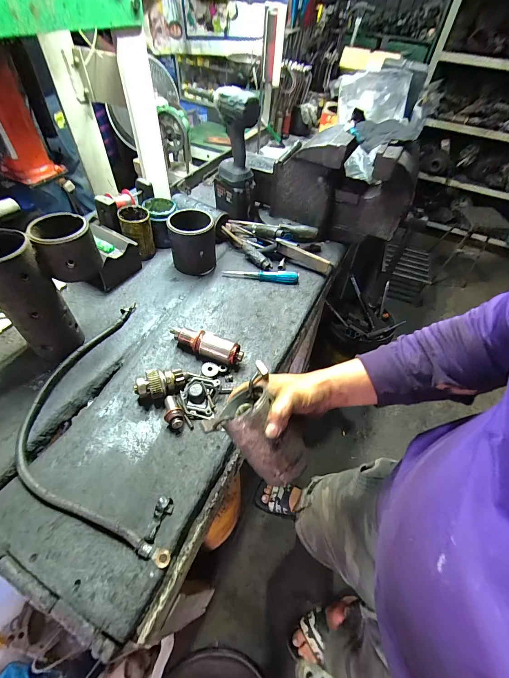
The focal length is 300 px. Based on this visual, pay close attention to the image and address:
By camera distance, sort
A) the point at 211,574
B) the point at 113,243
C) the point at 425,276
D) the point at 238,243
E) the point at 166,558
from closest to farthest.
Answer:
1. the point at 166,558
2. the point at 113,243
3. the point at 238,243
4. the point at 211,574
5. the point at 425,276

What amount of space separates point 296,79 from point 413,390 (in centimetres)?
117.0

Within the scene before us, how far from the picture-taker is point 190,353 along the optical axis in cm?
63.7

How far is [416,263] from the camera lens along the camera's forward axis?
1.935 metres

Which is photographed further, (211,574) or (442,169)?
(442,169)

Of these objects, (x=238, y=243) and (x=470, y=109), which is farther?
(x=470, y=109)

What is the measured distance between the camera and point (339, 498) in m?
0.553

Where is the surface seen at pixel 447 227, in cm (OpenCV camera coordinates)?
(153.1, -88.6, 234.3)

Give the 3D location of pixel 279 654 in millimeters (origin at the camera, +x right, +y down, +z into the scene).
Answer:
(79, 1001, 941)

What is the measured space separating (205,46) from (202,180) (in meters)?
0.917

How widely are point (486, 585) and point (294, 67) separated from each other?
1431 mm

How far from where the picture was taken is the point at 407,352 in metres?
0.385

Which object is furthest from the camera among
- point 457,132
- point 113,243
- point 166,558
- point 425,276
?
point 457,132

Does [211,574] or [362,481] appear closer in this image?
[362,481]

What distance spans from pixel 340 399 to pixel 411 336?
0.433 feet

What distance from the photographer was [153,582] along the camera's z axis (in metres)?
0.393

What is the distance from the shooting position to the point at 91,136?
108.8cm

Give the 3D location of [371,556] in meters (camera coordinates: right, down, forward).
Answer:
(0.171, 0.318, 0.434)

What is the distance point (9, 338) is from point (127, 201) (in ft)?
1.361

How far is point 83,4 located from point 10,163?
15.65 inches

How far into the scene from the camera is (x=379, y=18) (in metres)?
1.793

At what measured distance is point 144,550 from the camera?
1.340 ft

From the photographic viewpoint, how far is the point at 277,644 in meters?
0.958
